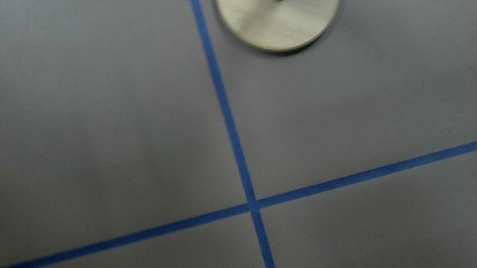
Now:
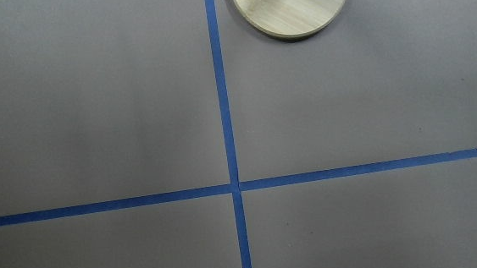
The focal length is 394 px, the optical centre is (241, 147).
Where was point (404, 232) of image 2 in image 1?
[429, 230]
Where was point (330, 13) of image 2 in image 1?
[324, 21]
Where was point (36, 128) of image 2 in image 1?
[51, 173]
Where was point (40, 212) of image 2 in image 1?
[65, 255]
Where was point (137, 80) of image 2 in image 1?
[142, 113]
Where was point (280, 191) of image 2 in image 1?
[298, 204]
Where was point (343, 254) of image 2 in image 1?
[370, 260]
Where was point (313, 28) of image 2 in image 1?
[308, 38]
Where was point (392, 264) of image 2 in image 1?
[421, 263]
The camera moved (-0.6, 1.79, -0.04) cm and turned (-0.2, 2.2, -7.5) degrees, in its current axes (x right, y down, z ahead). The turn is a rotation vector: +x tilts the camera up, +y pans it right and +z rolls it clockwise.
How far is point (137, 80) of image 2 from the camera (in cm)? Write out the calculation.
Same point in image 1: (142, 113)
Lens distortion: small
Without the rotation = (142, 113) rotated by (0.2, -2.2, 7.5) degrees = (131, 97)
Shift in y = 97 − 80 = 17 px
Pixels from centre = 97 − 147 = -50 px
Depth = (focal length × move down − pixels from centre × move ahead) ÷ shift = (394 × 1.79 − (-50) × (-0.04)) ÷ 17 = (705.26 − 2) ÷ 17 = 703.26 ÷ 17 = 41.4 cm
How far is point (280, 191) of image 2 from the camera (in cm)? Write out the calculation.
Same point in image 1: (298, 204)
Lens distortion: small
Without the rotation = (298, 204) rotated by (0.2, -2.2, 7.5) degrees = (275, 208)
Shift in y = 208 − 191 = 17 px
Pixels from centre = 208 − 147 = 61 px
Depth = (focal length × move down − pixels from centre × move ahead) ÷ shift = (394 × 1.79 − 61 × (-0.04)) ÷ 17 = (705.26 − (-2.44)) ÷ 17 = 707.7 ÷ 17 = 41.6 cm
